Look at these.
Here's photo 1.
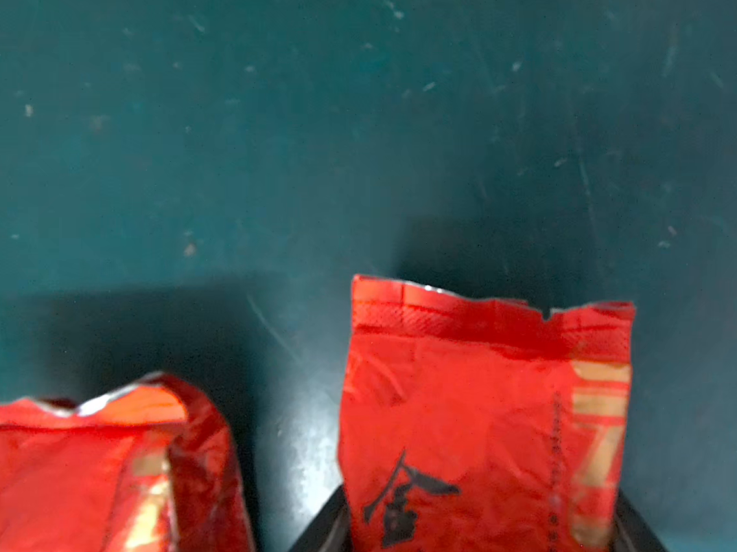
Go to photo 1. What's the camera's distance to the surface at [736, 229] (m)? ~0.08 m
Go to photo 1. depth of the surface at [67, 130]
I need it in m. ~0.12 m
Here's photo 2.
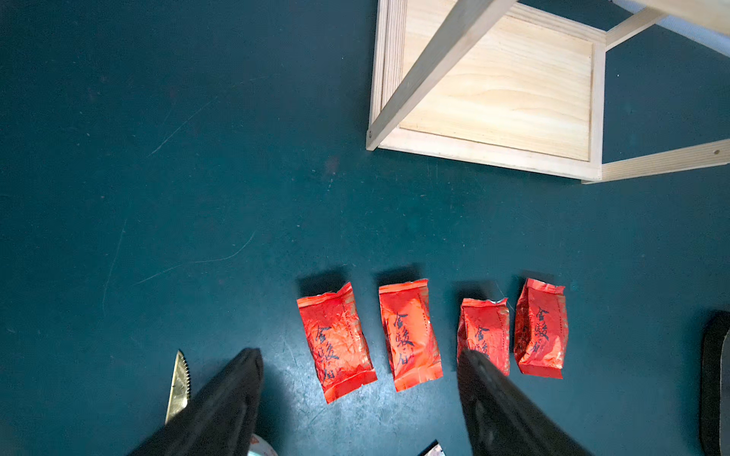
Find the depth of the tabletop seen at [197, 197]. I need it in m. ~0.24 m
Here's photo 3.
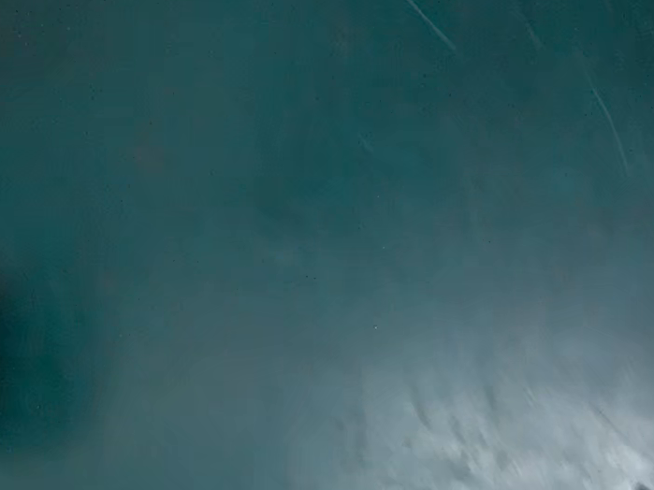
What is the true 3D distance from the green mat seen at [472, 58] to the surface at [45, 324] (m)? ~0.25 m
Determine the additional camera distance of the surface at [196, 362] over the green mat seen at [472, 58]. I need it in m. ~0.09 m
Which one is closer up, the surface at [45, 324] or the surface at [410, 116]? The surface at [410, 116]
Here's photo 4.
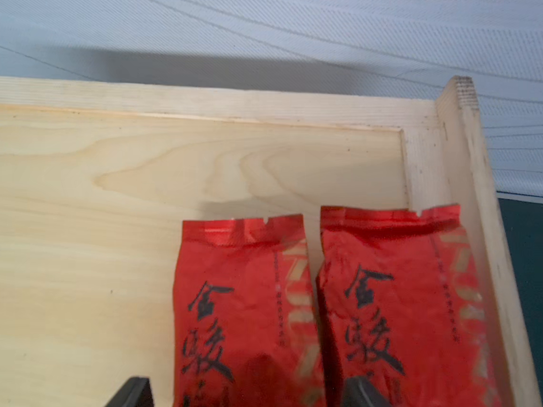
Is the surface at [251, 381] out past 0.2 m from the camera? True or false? False
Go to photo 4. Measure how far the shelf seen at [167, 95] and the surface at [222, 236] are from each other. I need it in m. ~0.10 m
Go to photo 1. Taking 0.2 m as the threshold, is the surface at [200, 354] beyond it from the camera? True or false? False
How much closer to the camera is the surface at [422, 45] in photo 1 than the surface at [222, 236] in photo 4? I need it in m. 0.03 m
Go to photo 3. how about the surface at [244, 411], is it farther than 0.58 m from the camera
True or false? False
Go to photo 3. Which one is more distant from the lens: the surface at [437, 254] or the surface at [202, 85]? The surface at [202, 85]
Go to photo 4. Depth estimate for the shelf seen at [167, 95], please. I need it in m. ~0.18 m
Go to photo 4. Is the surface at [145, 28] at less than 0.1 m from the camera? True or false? False
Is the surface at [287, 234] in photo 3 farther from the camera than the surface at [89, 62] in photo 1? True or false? True
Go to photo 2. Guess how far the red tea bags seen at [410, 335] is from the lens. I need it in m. ~0.26 m
